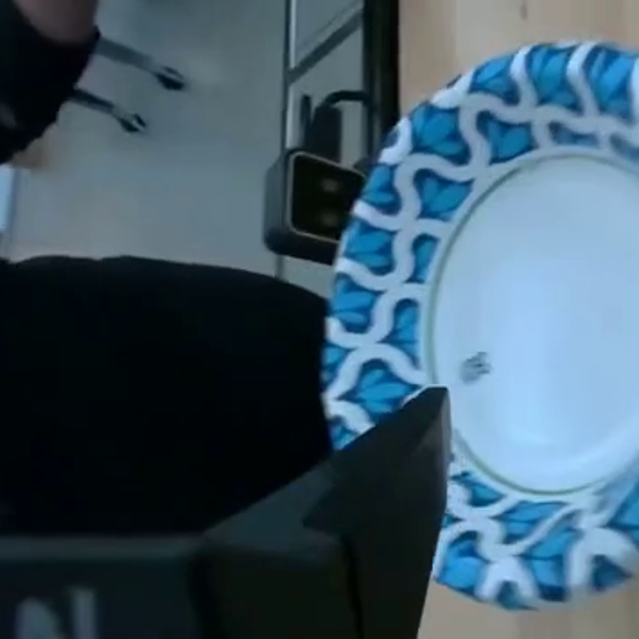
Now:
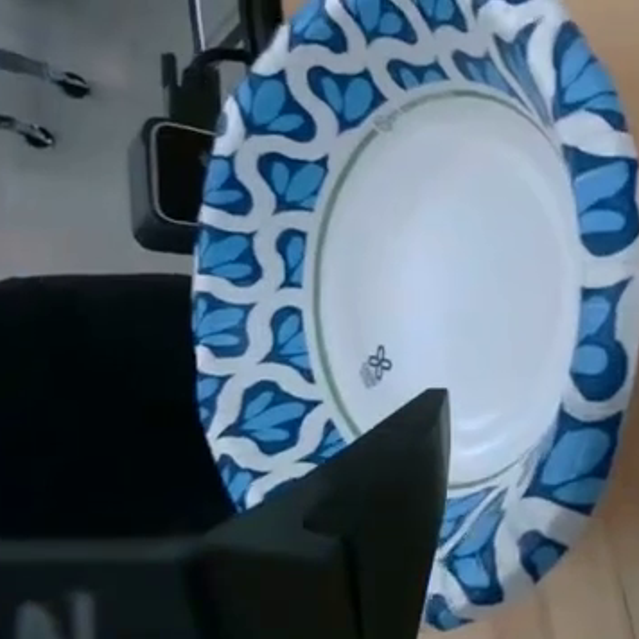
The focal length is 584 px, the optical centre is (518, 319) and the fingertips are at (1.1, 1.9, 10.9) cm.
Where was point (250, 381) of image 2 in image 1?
[368, 357]
